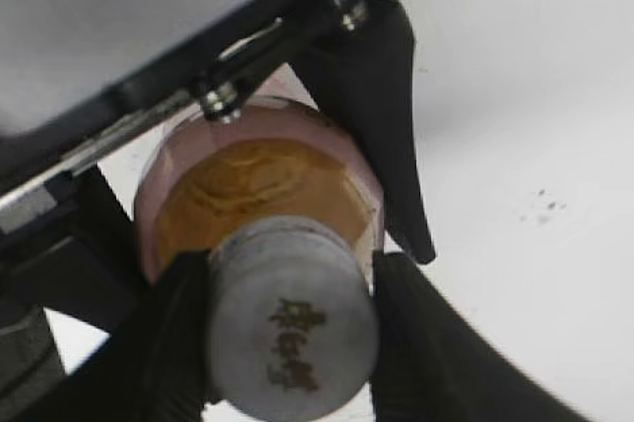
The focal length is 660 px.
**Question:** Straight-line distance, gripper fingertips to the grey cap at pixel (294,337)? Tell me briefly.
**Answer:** Something like 0.8 inches.

